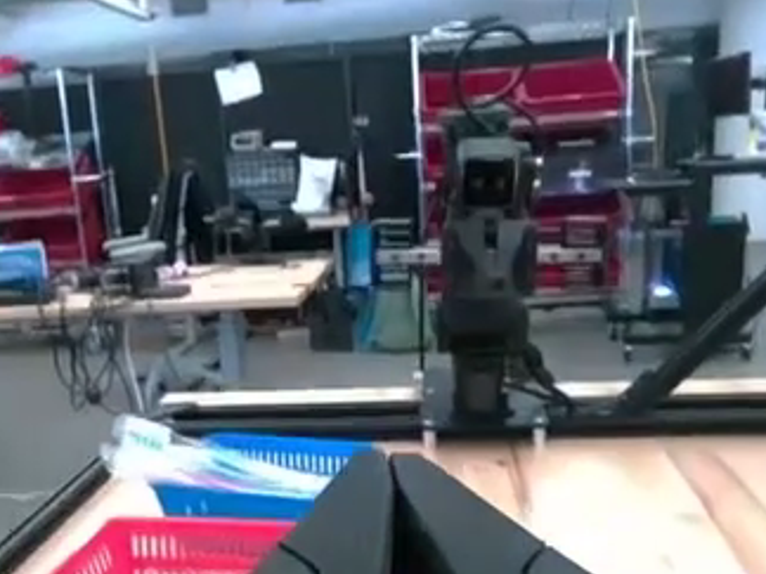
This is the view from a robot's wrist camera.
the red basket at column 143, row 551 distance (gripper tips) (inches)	17.5
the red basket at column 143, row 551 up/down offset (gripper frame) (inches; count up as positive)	-9.6
